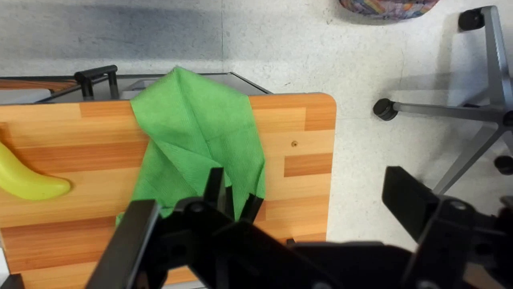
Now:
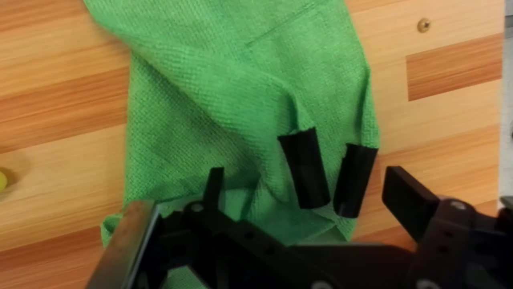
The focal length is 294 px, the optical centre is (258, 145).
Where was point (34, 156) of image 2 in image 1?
[86, 176]
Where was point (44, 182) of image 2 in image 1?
[87, 190]
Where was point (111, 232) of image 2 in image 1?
[120, 221]
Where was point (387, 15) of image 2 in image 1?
[277, 137]
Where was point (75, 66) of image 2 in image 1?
[120, 137]
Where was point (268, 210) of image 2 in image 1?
hidden
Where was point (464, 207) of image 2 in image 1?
on the gripper
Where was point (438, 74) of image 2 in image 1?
[300, 166]
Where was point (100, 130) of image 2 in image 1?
[124, 168]
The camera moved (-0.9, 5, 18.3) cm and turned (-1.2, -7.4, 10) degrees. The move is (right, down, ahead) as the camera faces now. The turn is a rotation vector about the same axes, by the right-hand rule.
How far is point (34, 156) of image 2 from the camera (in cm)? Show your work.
Same point in image 1: (86, 176)
Lens distortion: small
Without the rotation = (86, 176) rotated by (1.2, 7.4, -10) degrees = (141, 192)
Disparity in x = 141 - 34 = 107 px
Pixels from centre = 141 - 258 = -117 px
Depth = (focal length * move right - pixels from centre * move ahead) / disparity = (294 * (-0.9) - (-117) * 18.3) / 107 = (-264.6 - (-2141.1)) / 107 = 1876.5 / 107 = 17.5 cm
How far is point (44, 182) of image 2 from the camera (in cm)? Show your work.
Same point in image 1: (87, 190)
Lens distortion: small
Without the rotation = (87, 190) rotated by (1.2, 7.4, -10) degrees = (144, 205)
Disparity in x = 144 - 44 = 100 px
Pixels from centre = 144 - 258 = -114 px
Depth = (focal length * move right - pixels from centre * move ahead) / disparity = (294 * (-0.9) - (-114) * 18.3) / 100 = (-264.6 - (-2086.2)) / 100 = 1821.6 / 100 = 18.2 cm
